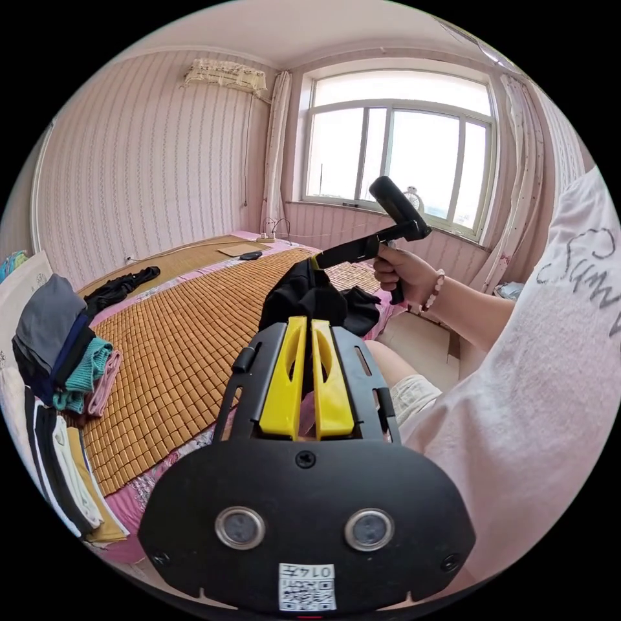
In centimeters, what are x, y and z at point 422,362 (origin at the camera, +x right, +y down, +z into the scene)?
(86.3, 36.0, 127.1)

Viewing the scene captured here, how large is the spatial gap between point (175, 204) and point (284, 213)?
1.453 meters

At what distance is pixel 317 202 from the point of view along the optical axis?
2116mm

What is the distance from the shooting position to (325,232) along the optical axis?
2107mm

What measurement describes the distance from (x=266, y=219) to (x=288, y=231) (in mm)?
349

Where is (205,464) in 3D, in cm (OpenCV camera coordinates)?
(-3.4, 4.7, 4.0)

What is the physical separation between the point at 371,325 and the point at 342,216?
1630 mm

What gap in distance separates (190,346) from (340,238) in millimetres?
1937

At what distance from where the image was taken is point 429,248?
1.468 meters

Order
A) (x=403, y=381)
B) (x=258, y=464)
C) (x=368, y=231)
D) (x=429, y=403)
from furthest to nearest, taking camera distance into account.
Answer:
1. (x=368, y=231)
2. (x=403, y=381)
3. (x=429, y=403)
4. (x=258, y=464)

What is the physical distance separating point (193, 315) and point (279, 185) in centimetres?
224.0

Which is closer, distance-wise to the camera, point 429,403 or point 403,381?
point 429,403

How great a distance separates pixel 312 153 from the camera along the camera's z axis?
188.5 cm

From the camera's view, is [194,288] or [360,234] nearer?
[194,288]

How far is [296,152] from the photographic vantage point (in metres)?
1.821

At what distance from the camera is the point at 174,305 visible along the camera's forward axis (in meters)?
0.754

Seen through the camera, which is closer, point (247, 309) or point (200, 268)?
point (247, 309)

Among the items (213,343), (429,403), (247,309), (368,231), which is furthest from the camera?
(368,231)

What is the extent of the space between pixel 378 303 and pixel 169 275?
1378 mm

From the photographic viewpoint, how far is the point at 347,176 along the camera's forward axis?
5.903 feet

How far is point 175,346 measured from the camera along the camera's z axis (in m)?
0.547

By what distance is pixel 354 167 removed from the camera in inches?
66.64

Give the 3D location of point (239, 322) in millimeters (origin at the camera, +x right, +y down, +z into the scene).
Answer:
(-296, 21, 691)
